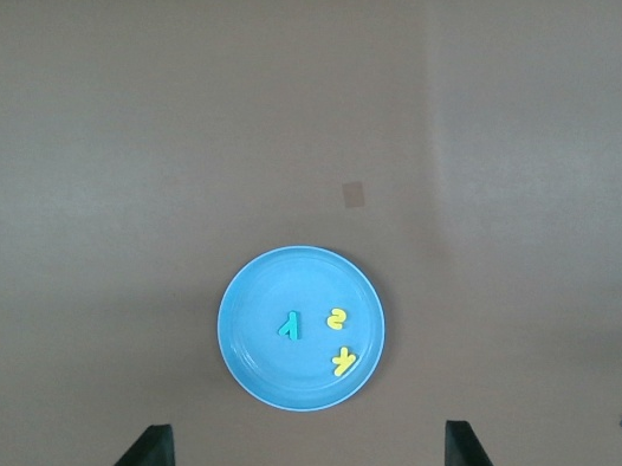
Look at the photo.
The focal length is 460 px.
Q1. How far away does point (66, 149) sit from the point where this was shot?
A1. 23.2 in

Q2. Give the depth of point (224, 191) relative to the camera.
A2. 22.3 in

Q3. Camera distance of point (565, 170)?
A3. 20.5 in

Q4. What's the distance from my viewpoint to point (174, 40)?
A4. 22.5 in

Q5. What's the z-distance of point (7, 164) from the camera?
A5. 23.5 in

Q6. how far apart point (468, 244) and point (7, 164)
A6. 22.7 in

